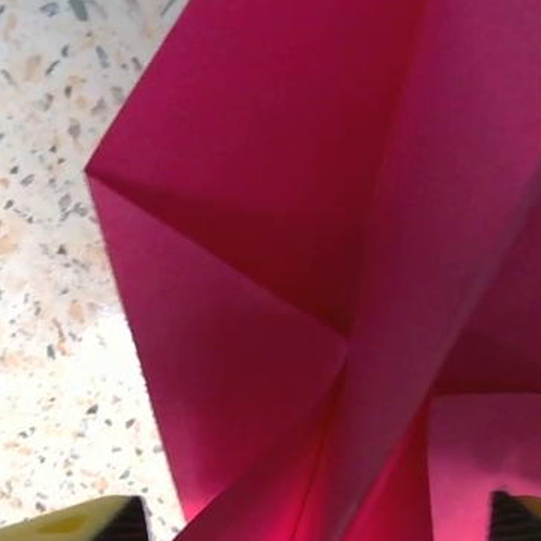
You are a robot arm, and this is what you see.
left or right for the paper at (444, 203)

Looks like right.

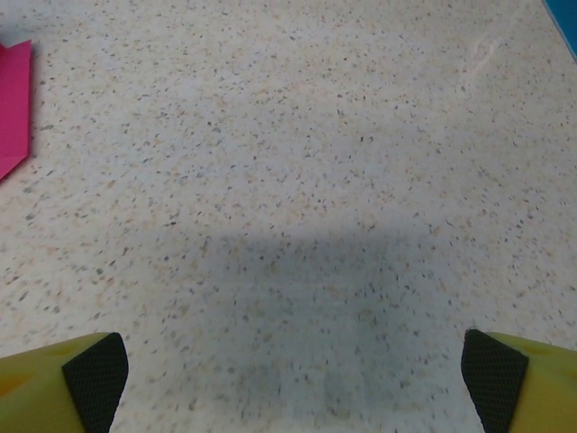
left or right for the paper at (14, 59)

Looks like left.

